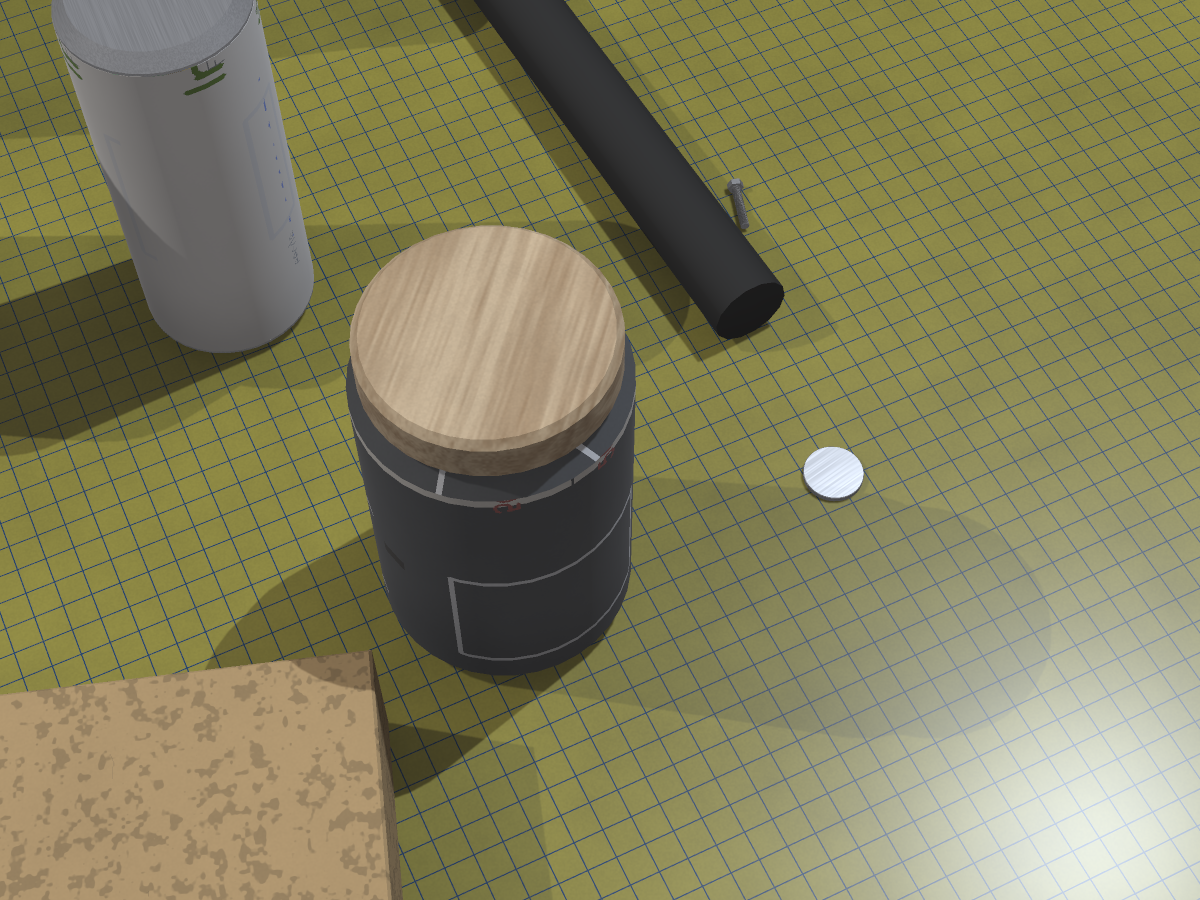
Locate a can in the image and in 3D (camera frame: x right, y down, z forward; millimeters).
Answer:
[194, 162], at (-110, -78, 526)

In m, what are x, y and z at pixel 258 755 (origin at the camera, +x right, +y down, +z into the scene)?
(-0.086, 0.077, 0.486)

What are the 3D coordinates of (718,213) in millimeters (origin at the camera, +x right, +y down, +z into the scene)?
(37, -74, 607)

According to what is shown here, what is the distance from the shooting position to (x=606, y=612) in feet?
1.776

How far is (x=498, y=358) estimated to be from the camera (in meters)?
0.457

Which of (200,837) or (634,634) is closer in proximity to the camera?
(200,837)

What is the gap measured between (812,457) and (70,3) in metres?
0.248

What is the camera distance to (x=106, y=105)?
510mm

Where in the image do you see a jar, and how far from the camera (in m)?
(496, 445), 0.446 m

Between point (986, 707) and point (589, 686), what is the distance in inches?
4.40

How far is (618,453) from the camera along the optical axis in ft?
1.566

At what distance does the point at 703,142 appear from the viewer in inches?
25.69

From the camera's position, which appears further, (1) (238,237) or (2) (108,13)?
(1) (238,237)

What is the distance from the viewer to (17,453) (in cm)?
58.8

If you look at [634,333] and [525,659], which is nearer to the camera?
[525,659]

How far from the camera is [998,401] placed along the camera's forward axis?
1.961ft

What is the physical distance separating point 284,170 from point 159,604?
0.430 feet

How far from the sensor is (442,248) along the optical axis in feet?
1.556

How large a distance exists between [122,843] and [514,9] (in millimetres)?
316
